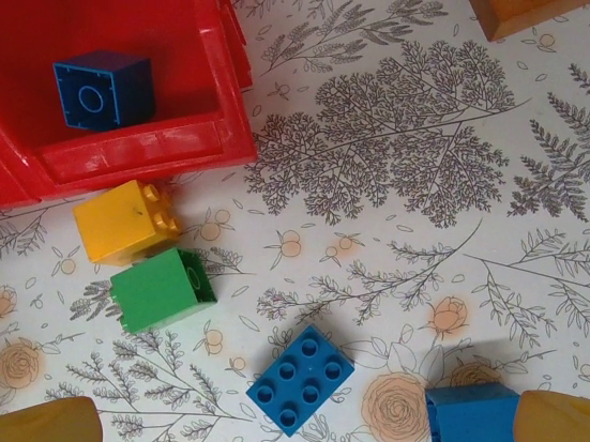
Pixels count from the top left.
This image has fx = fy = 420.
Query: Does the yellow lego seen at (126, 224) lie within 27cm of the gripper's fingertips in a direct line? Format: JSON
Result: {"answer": true}
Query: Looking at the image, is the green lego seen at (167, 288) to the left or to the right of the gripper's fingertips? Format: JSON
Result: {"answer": "left"}
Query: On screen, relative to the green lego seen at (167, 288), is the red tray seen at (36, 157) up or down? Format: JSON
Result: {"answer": "up"}
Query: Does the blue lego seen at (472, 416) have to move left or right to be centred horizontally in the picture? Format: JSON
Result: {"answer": "left"}
